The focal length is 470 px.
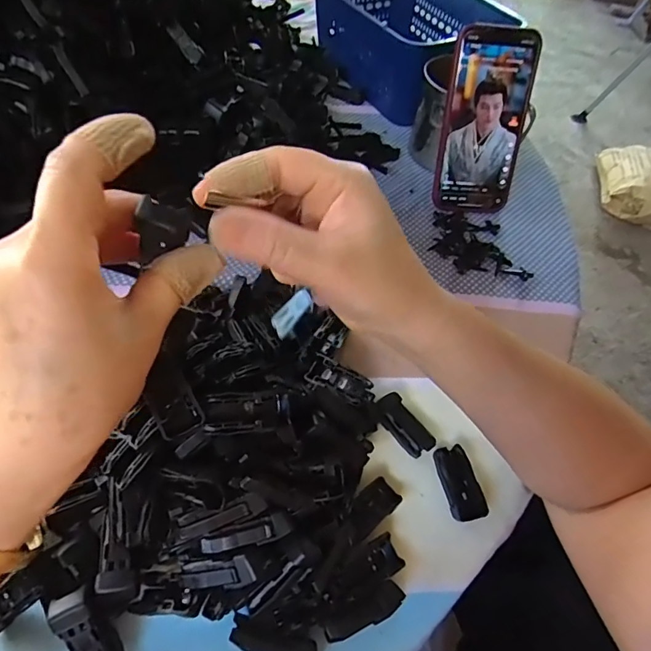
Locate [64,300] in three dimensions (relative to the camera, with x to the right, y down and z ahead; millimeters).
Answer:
(-85, -8, 154)

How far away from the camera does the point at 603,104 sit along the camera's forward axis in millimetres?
2381

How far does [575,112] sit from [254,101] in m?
2.49

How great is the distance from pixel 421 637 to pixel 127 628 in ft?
0.53

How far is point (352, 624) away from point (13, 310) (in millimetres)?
223

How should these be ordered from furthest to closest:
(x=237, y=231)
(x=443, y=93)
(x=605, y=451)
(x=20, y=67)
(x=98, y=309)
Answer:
(x=443, y=93)
(x=20, y=67)
(x=605, y=451)
(x=237, y=231)
(x=98, y=309)

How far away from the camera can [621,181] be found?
1.82 m

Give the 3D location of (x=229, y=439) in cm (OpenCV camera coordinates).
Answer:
(-4.7, 5.6, 23.2)

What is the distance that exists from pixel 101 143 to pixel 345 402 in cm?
20.5

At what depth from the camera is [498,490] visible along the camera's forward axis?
30.8 cm

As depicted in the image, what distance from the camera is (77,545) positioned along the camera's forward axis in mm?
258

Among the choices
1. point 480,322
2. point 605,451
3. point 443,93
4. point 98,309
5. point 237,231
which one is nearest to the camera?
point 98,309

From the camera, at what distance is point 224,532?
232 millimetres

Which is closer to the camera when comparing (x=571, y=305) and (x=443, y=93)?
(x=571, y=305)

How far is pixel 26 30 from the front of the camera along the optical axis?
1.136ft

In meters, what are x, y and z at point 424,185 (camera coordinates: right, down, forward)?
(0.105, -0.149, 0.500)

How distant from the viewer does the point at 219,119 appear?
1.380 ft

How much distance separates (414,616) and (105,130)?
0.29 meters

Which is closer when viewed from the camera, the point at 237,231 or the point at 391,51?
the point at 237,231

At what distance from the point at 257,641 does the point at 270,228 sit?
208 millimetres

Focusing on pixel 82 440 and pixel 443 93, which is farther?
pixel 443 93

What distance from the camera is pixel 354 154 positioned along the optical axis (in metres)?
0.52

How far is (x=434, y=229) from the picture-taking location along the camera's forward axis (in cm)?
46.7
